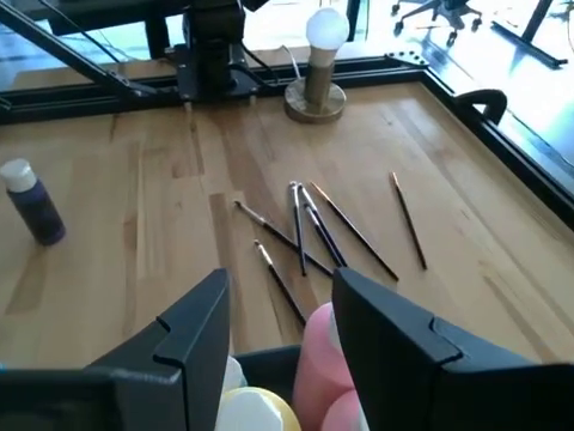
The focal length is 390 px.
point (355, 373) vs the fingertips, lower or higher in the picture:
lower
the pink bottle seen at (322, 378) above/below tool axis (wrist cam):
3.7 inches down
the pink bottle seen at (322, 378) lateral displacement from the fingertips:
1.0 inches to the right
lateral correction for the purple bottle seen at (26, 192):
left
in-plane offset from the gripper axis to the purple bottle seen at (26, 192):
9.3 inches to the left, then 2.3 inches down
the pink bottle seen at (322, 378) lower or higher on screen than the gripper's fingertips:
lower
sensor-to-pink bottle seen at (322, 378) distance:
7.8 inches
